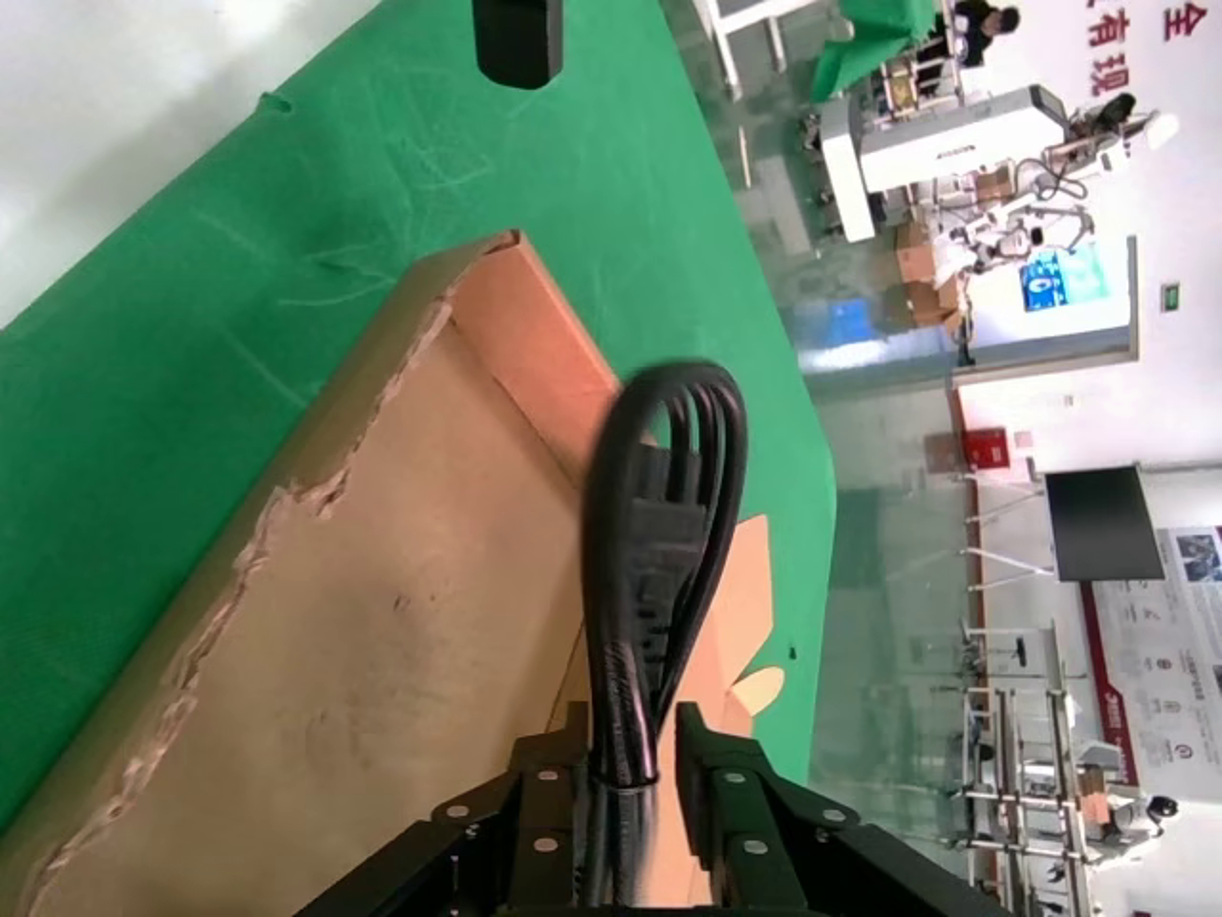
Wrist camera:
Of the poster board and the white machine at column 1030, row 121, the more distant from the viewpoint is the poster board.
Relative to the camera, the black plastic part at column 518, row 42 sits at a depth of 8.6 inches.
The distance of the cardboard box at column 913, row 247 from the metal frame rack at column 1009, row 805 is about 136.3 inches.
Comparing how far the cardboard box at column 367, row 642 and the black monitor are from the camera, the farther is the black monitor.
